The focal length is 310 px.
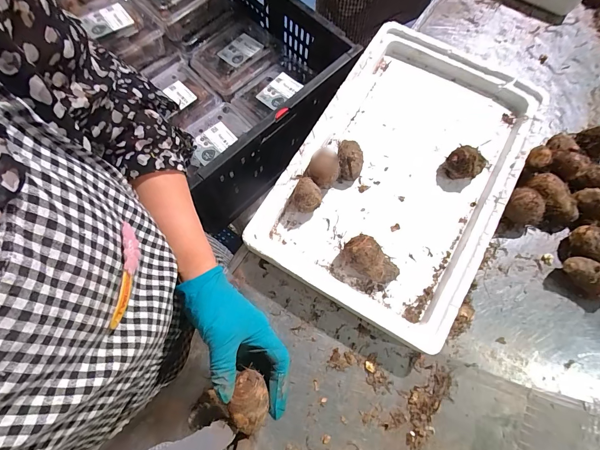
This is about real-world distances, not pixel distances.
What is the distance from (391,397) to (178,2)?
2.409ft

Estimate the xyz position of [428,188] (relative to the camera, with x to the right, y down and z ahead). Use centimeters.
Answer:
(19.4, -5.5, 48.0)

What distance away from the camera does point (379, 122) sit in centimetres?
51.8

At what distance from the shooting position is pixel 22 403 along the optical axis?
0.159 metres

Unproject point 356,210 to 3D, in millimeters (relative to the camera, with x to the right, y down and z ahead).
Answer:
(83, -21, 468)

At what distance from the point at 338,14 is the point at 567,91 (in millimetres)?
563

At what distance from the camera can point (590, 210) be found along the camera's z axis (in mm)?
466

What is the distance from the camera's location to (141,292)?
250 mm

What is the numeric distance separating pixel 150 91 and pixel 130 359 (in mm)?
256

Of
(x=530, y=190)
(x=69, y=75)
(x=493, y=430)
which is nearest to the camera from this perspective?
(x=69, y=75)

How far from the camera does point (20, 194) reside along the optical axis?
0.151 metres

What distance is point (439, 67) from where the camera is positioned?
21.51 inches

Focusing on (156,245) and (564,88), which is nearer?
(156,245)

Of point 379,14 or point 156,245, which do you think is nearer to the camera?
point 156,245

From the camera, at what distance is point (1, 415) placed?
0.151 m

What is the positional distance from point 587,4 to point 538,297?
0.549 m

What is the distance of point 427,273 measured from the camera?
446 millimetres

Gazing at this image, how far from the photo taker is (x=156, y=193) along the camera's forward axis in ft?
1.016

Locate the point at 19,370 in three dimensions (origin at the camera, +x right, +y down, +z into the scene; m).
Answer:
(-0.140, 0.073, 0.148)

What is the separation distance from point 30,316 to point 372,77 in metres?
0.559

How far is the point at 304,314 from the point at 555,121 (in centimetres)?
53.9

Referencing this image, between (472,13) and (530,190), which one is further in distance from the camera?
(472,13)

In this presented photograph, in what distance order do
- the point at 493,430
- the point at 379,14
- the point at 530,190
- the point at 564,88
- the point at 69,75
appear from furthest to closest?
1. the point at 379,14
2. the point at 564,88
3. the point at 530,190
4. the point at 493,430
5. the point at 69,75
